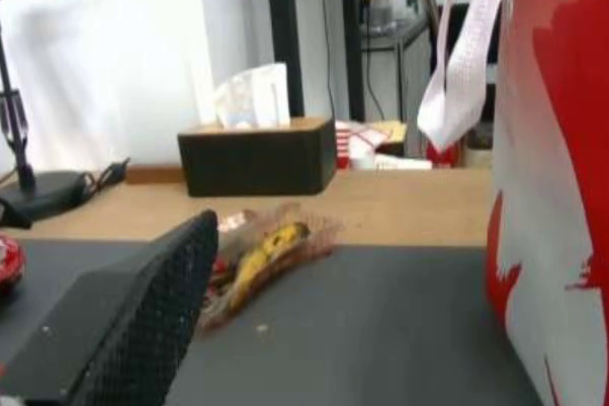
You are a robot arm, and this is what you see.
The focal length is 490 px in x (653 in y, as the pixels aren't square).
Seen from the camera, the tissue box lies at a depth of twenty-nine inches.
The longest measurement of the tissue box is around nine inches.
